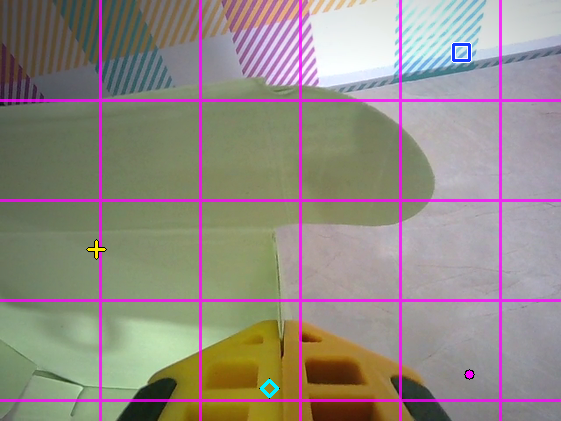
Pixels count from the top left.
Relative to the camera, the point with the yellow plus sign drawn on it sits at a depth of 98 millimetres.
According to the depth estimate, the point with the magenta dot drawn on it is 188 millimetres from the camera.
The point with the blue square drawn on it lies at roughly 383 millimetres from the camera.
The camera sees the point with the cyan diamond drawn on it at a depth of 60 millimetres.
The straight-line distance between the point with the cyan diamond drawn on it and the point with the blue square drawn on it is 438 millimetres.
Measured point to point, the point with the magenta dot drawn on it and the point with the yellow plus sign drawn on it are 198 millimetres apart.
